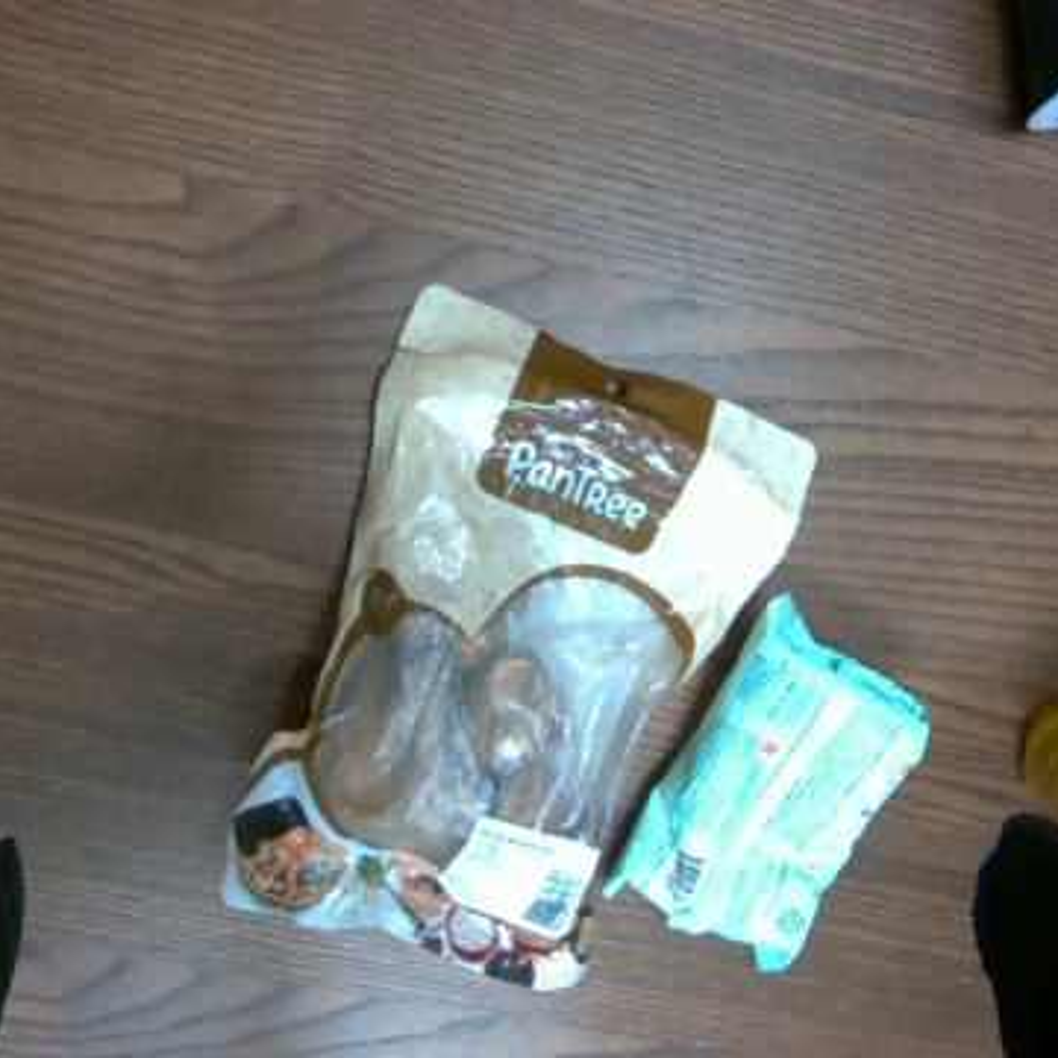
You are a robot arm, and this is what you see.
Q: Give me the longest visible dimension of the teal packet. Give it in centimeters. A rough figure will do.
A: 12 centimetres, roughly.
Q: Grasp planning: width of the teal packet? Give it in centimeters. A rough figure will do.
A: Probably around 7 centimetres.
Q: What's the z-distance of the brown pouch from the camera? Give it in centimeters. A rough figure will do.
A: Approximately 34 centimetres.
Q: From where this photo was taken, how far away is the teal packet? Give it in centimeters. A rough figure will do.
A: Around 34 centimetres.
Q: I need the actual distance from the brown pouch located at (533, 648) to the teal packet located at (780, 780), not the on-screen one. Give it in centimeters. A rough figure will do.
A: The distance is about 10 centimetres.
